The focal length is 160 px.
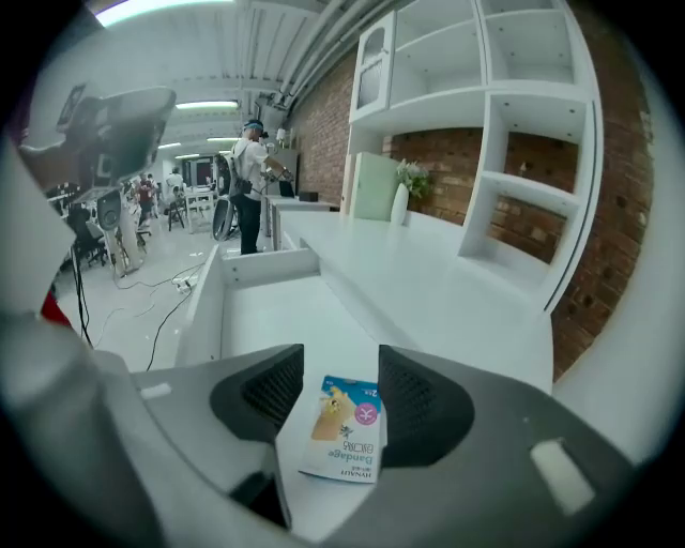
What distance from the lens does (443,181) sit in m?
0.667

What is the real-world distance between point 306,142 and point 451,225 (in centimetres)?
264.0

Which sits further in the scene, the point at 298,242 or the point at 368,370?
the point at 298,242

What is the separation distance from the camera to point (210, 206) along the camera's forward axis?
3.018m

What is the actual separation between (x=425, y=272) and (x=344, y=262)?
0.181 metres

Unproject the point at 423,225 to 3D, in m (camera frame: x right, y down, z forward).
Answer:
(0.400, -0.219, 0.735)

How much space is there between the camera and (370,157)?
0.691 metres

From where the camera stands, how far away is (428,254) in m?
0.449

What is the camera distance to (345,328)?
345 mm

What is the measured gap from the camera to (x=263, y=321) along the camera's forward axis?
32.6 centimetres

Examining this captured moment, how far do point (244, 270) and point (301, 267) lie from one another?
6.76 inches

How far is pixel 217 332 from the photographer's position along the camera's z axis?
257mm

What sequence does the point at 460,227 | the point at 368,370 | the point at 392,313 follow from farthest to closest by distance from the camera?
the point at 460,227 > the point at 368,370 > the point at 392,313

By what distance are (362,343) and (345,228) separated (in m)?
0.414

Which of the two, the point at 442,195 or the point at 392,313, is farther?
the point at 442,195

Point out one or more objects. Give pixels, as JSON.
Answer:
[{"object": "packet", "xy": [345, 428]}, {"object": "person", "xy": [254, 179]}]

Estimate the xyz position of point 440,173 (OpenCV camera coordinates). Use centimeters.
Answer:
(49.3, -48.1, 67.0)

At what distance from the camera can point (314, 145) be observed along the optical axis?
6.408ft
